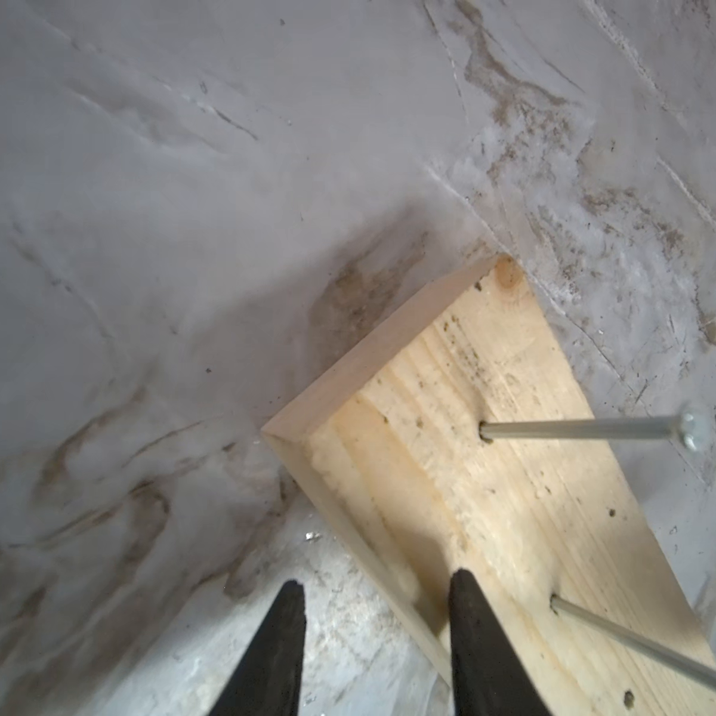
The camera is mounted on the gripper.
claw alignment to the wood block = Right by 0.016 m, then up by 0.020 m
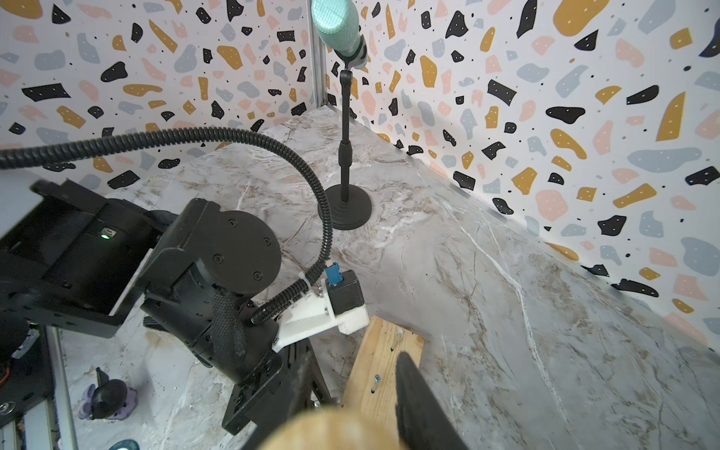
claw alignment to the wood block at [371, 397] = Right by 0.019 m, then down by 0.220 m
